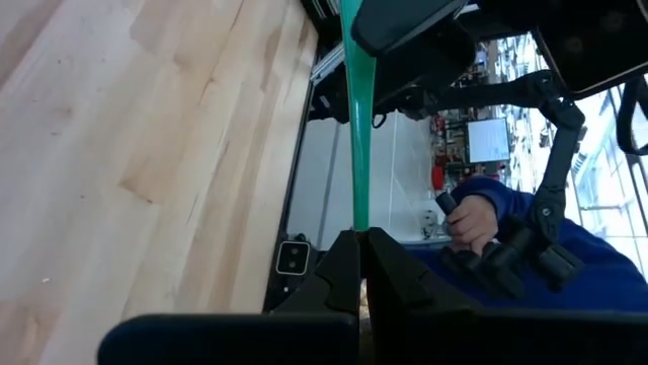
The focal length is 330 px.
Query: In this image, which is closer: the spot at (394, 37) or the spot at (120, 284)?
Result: The spot at (394, 37)
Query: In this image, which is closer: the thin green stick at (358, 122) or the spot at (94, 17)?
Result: The thin green stick at (358, 122)
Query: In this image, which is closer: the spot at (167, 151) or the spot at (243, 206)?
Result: The spot at (167, 151)
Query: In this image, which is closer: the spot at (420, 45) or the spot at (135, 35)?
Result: The spot at (420, 45)
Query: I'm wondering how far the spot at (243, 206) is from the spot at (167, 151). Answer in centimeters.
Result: 12.0 cm
